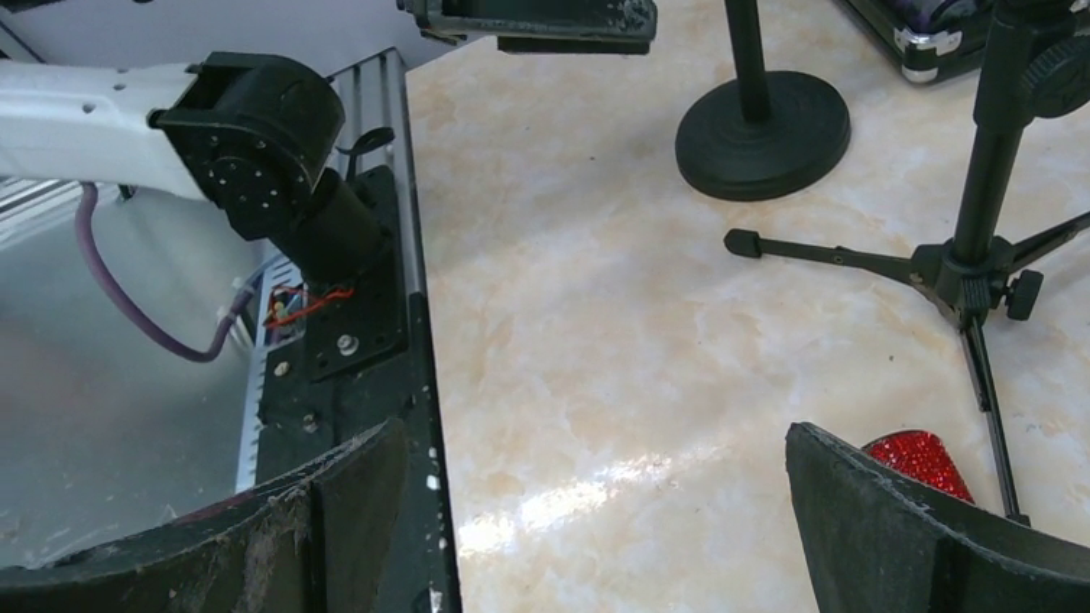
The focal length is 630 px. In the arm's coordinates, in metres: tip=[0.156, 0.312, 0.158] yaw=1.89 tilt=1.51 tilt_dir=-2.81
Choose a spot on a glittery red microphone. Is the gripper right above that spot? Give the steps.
Glittery red microphone: pixel (908, 451)
Going straight down, the gripper lands at: (697, 603)
Error right in the image ≈ 0.090 m
Error up in the image ≈ 0.038 m
Image right, in the arm's axes = (cos(yaw), sin(yaw)) = (cos(1.89), sin(1.89)) = (-0.314, 0.949)
Image up, in the arm's axes = (-sin(yaw), cos(yaw)) = (-0.949, -0.314)
Move = error right × image right + error up × image up = 0.090 × (-0.314, 0.949) + 0.038 × (-0.949, -0.314) = (-0.064, 0.073) m
New position = tip + move = (0.156, 0.312) + (-0.064, 0.073) = (0.092, 0.385) m
Distance to move = √((-0.064)² + 0.073²) = 0.097 m
Lined up (within 0.02 m)? 0.097 ≥ 0.02, so no
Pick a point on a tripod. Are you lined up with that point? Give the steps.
Tripod: pixel (1044, 73)
Going straight down, the gripper lands at: (697, 603)
Error right in the image ≈ 0.129 m
Error up in the image ≈ 0.090 m
Image right, in the arm's axes = (cos(yaw), sin(yaw)) = (cos(1.89), sin(1.89)) = (-0.314, 0.949)
Image up, in the arm's axes = (-sin(yaw), cos(yaw)) = (-0.949, -0.314)
Move = error right × image right + error up × image up = 0.129 × (-0.314, 0.949) + 0.090 × (-0.949, -0.314) = (-0.126, 0.094) m
New position = tip + move = (0.156, 0.312) + (-0.126, 0.094) = (0.030, 0.406) m
Distance to move = √((-0.126)² + 0.094²) = 0.157 m
Lined up (within 0.02 m)? 0.157 ≥ 0.02, so no
